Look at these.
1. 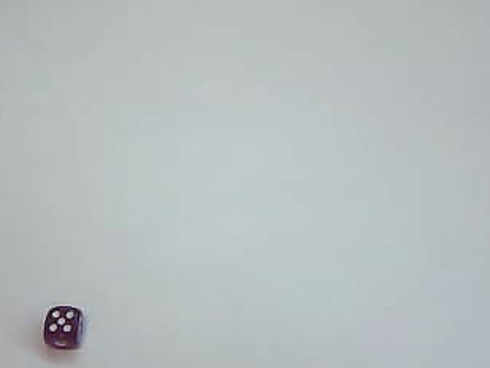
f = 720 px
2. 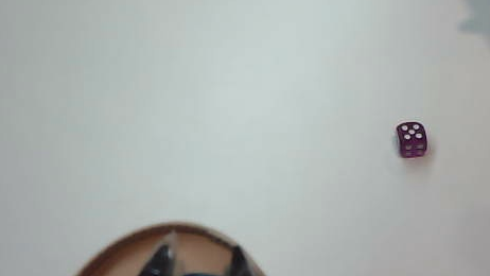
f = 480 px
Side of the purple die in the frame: right.
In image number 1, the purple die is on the left.
